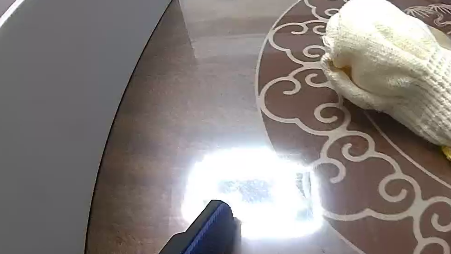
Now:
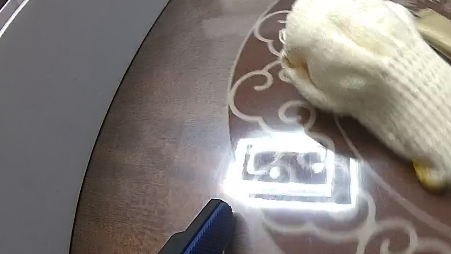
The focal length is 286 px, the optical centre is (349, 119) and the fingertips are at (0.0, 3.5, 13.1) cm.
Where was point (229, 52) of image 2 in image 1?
[245, 62]
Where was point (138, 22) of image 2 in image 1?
[139, 30]
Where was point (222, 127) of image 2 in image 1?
[259, 129]
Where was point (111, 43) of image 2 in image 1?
[116, 48]
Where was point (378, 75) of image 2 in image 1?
[420, 75]
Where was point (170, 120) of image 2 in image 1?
[194, 126]
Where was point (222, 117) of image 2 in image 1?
[256, 120]
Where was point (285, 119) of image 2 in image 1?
[322, 119]
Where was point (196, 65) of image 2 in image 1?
[211, 74]
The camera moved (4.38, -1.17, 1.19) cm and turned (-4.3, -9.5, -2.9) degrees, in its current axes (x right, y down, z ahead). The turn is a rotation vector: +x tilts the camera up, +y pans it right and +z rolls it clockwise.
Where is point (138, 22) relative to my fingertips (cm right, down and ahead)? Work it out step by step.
Same point in image 1: (139, 30)
Lens distortion: too large to triangulate
Estimated depth ≈ 17.5 cm
Right of the camera ≈ -17.1 cm
Down from the camera ≈ -7.9 cm
Offset = (right, down, depth) - fingertips = (-17.1, -7.9, 17.5) - (0.0, 3.5, 13.1) = (-17.1, -11.4, 4.4) cm
Between the fingers? no
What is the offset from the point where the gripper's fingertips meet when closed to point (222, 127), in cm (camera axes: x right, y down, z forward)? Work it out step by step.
Same point in image 1: (259, 129)
Lens distortion: large, but it mostly cancels out here
With the camera's turn undone = (259, 129) rotated by (4.3, 9.5, 2.9) degrees = (309, 104)
Shift in x = 309 - 222 = 87 px
Pixels from centre = 309 - 349 = -40 px
Depth = (focal length * move right - pixels from centre * move ahead) / shift = (286 * 4.38 - (-40) * 1.19) / 87 = (1252.68 - (-47.6)) / 87 = 1300.28 / 87 = 14.9 cm
Right of the camera ≈ -7.1 cm
Down from the camera ≈ 0.4 cm
Offset = (right, down, depth) - fingertips = (-7.1, 0.4, 14.9) - (0.0, 3.5, 13.1) = (-7.1, -3.1, 1.8) cm
Between the fingers? no
